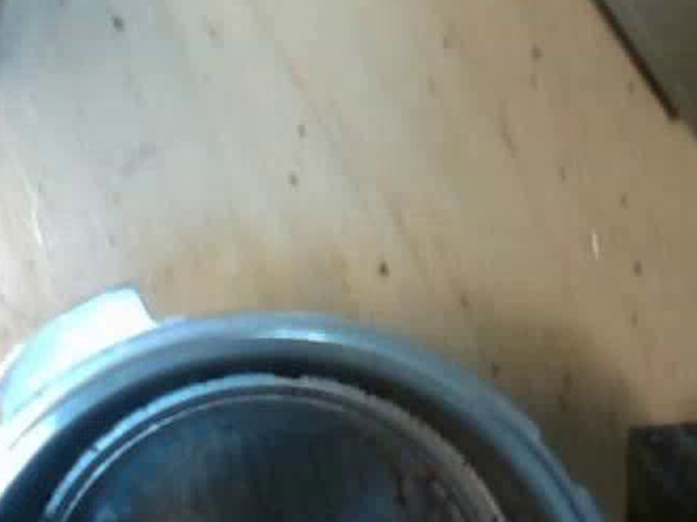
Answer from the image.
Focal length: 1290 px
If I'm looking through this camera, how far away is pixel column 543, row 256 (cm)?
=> 14.0 cm
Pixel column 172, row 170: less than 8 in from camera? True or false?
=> true
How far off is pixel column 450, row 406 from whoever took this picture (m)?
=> 0.111 m
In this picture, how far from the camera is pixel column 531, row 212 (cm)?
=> 14.0 cm
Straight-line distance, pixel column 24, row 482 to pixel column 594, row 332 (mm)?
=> 66 mm
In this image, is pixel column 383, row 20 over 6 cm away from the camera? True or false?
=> true
